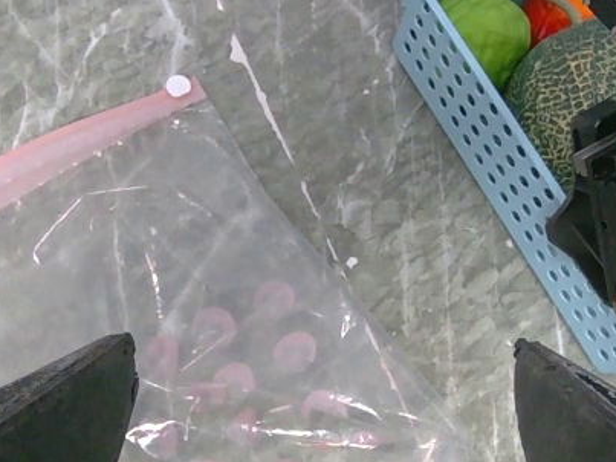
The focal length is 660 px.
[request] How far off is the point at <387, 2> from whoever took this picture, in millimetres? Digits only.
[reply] 486
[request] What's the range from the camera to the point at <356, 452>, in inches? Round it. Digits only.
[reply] 16
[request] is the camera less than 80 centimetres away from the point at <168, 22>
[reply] yes
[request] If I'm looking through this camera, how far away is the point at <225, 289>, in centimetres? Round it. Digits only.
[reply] 42
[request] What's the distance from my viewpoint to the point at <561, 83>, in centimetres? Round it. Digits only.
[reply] 36
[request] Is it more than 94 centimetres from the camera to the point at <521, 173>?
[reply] no
